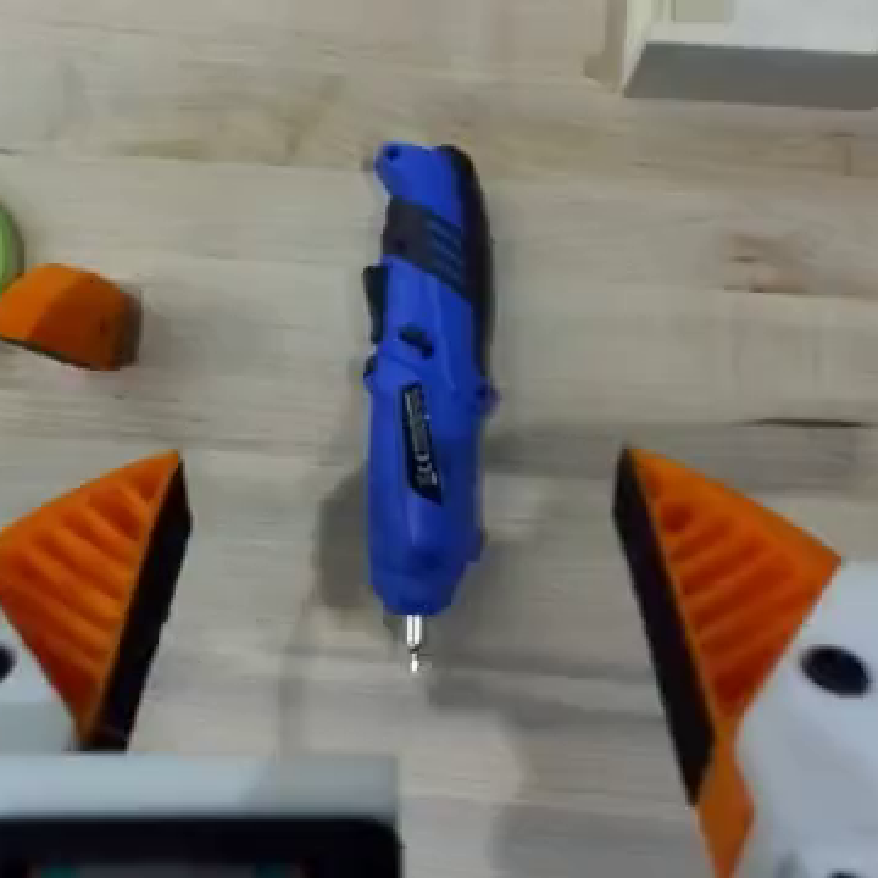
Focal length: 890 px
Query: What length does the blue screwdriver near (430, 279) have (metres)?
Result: around 0.200 m
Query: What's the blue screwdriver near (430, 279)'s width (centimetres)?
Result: About 5.2 cm across.
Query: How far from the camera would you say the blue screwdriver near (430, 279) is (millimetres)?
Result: Maybe 378 mm.
